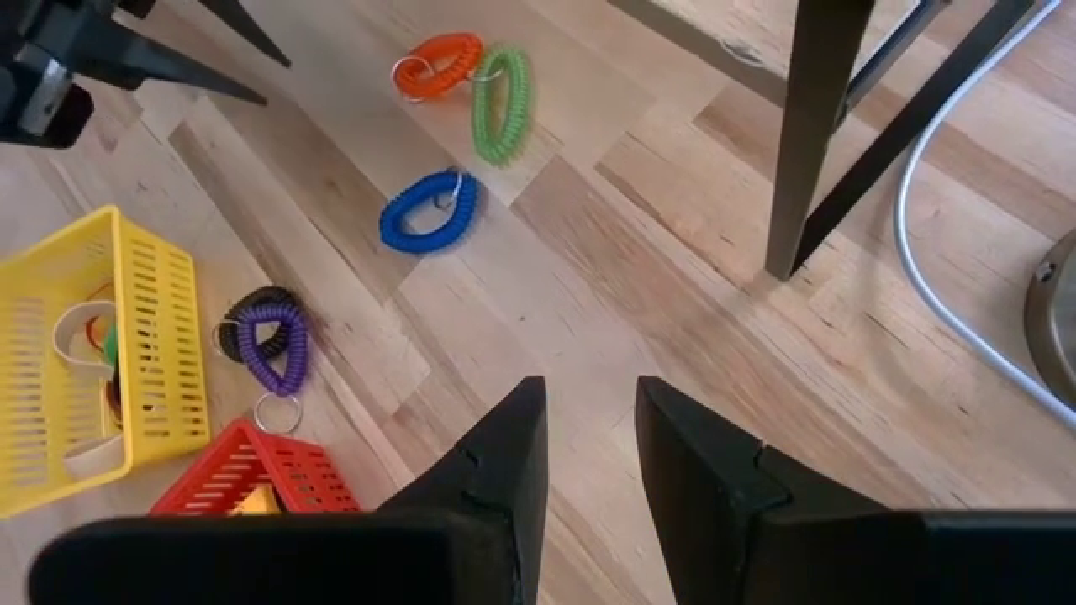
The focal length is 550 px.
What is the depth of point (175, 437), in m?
0.301
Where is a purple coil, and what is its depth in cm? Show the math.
Position in the image: (278, 311)
Endpoints: (269, 305), (277, 395)
Size in pixels = sqrt((277 - 269)**2 + (395 - 305)**2) = 90 px
True size ~ 5.1 cm
Depth = focal length * true size / size in pixels = 550 * 5.1 / 90 = 31.2 cm
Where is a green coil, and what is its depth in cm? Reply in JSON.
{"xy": [498, 142], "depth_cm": 29.4}
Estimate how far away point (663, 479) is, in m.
0.088
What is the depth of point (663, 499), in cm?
8.7
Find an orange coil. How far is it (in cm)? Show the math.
Position in the image: (454, 47)
Endpoints: (402, 90), (478, 37)
Size in pixels = sqrt((478 - 402)**2 + (90 - 37)**2) = 93 px
True size ~ 5.3 cm
Depth = focal length * true size / size in pixels = 550 * 5.3 / 93 = 31.3 cm
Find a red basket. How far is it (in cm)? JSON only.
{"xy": [274, 461], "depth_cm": 24.7}
